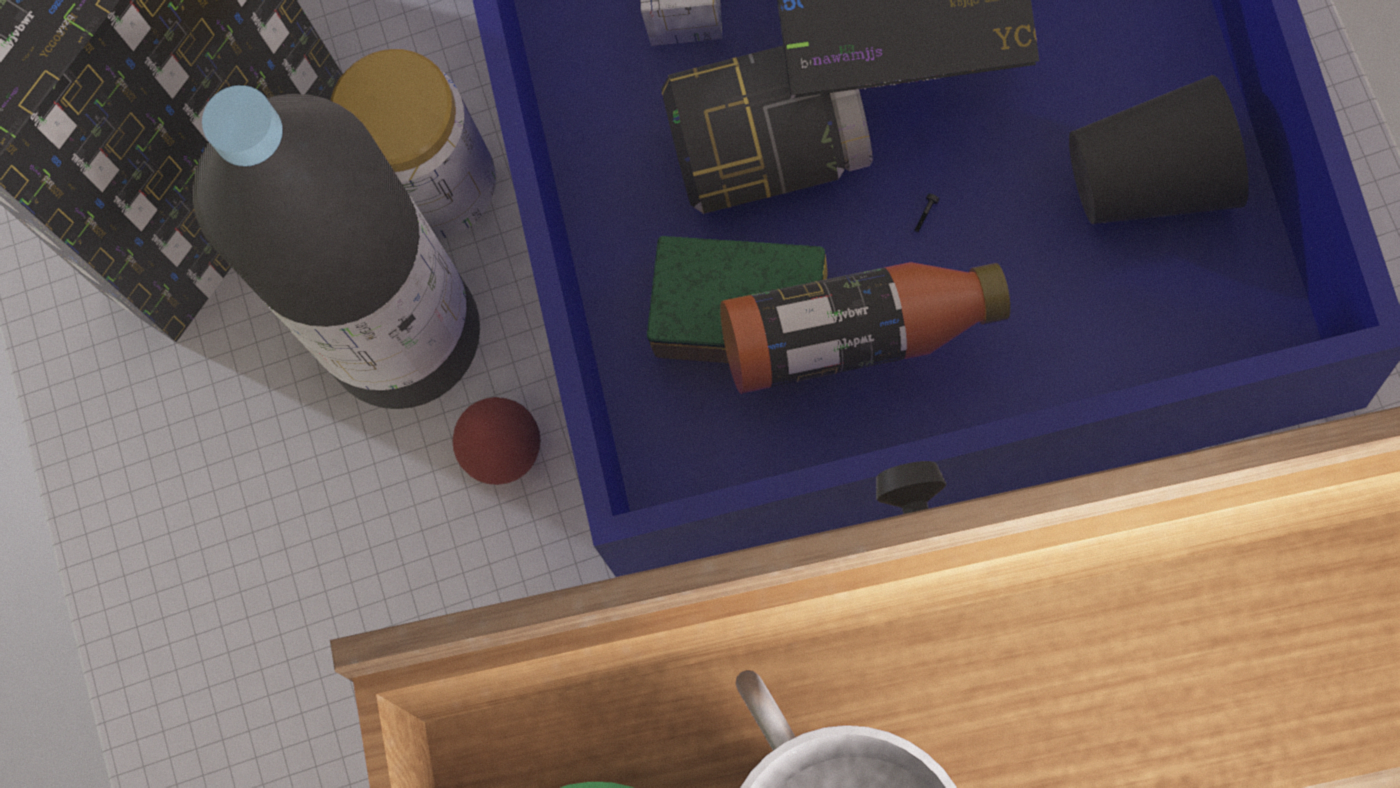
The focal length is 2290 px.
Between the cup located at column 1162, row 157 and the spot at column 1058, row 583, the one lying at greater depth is the cup located at column 1162, row 157.
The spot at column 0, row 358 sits 224 cm from the camera.
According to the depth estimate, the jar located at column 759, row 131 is 119 cm from the camera.
